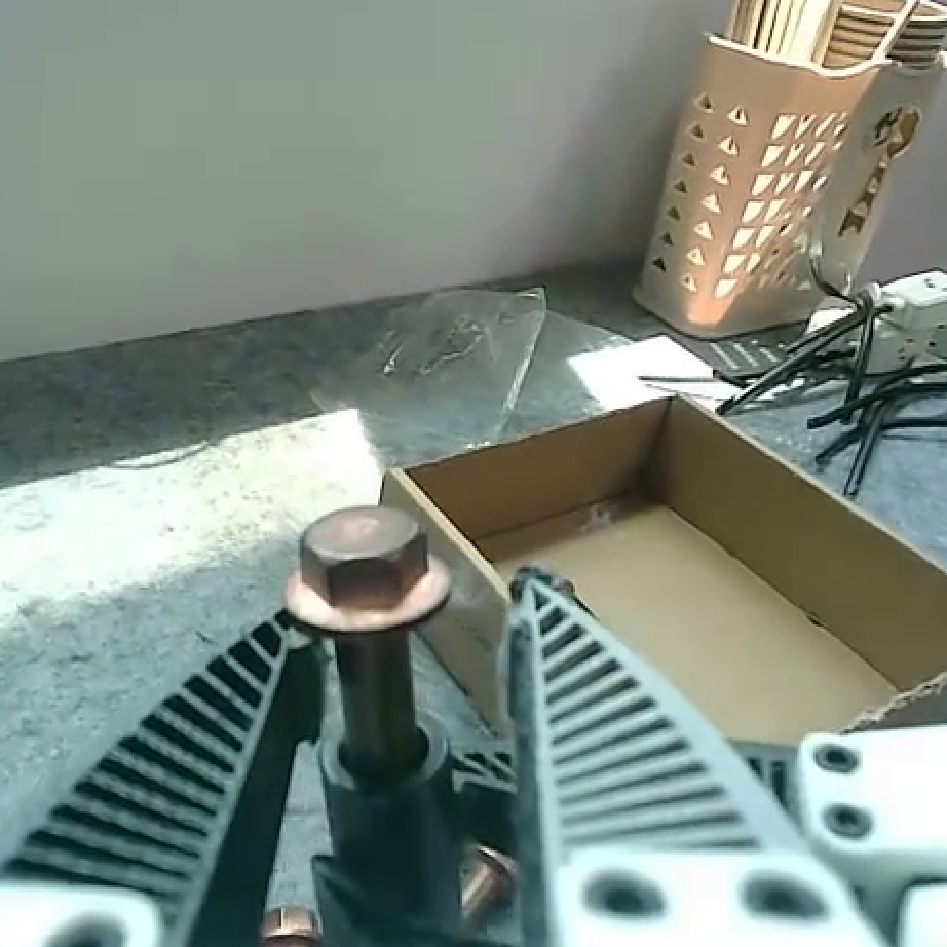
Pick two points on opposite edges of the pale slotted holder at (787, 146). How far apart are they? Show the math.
True size ≈ 15.2 cm
Opposite edges: (728, 333), (824, 68)
Apparent size = √((824 − 728)² + (333 − 68)²) = 282 px
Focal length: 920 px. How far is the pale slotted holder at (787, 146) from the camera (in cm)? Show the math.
Depth = focal length × true size ÷ apparent size = 920 × 15.2 ÷ 282 = 49.6 cm
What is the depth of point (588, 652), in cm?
9.9
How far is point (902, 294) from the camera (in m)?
0.532
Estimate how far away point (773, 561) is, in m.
0.372
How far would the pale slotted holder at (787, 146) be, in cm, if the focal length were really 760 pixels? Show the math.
Depth = focal length × true size ÷ apparent size = 760 × 15.2 ÷ 282 = 41.0 cm
